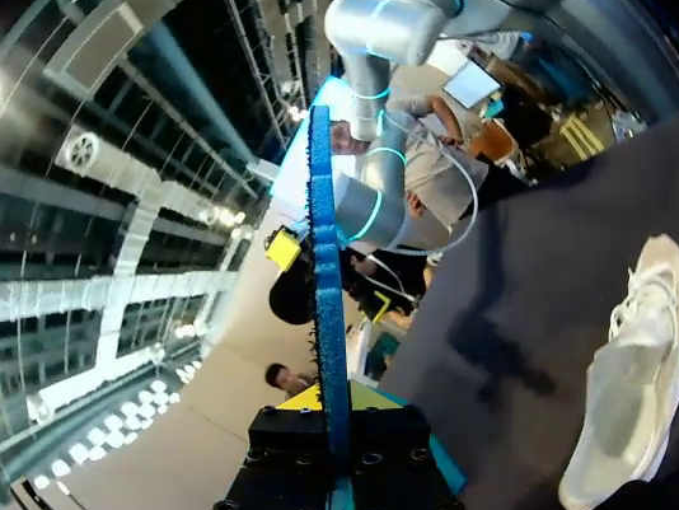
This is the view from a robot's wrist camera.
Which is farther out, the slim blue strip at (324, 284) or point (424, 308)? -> point (424, 308)
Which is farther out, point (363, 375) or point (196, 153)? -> point (196, 153)
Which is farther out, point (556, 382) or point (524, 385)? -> point (524, 385)
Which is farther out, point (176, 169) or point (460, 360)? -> point (176, 169)
